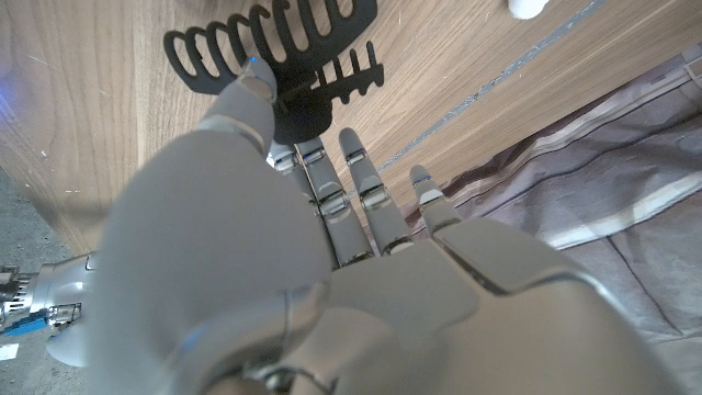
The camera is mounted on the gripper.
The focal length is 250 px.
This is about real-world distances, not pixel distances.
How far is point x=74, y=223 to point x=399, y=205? 0.68 m
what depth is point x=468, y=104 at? 0.35 m
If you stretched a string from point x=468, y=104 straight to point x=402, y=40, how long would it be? 0.17 m
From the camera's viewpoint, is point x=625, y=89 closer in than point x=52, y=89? No
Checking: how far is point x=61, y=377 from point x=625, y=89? 1.20 m
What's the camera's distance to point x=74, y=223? 0.39 m
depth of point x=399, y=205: 0.73 m
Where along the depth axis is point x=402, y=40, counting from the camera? 0.23 m
